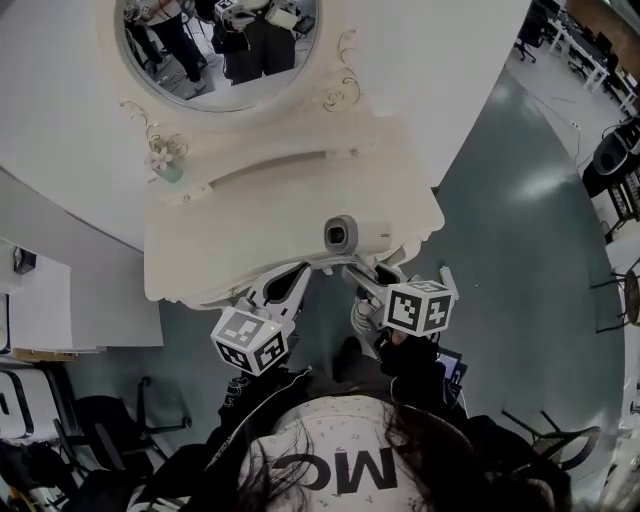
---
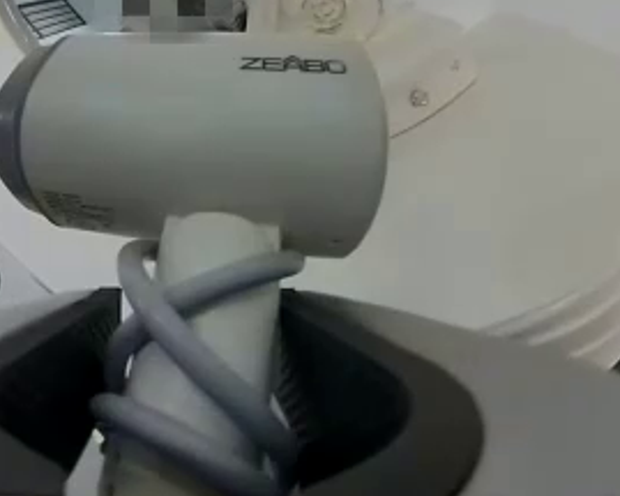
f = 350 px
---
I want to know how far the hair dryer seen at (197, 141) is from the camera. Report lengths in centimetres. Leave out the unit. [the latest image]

8.3

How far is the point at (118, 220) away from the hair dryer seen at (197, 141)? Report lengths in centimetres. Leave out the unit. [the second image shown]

3.5

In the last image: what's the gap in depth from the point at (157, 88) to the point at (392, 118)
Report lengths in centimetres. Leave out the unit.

39.6

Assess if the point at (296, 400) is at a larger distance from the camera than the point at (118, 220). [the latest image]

Yes.

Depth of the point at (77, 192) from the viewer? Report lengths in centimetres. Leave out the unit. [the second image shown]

8.4

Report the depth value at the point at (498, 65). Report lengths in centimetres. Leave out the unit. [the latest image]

44.3

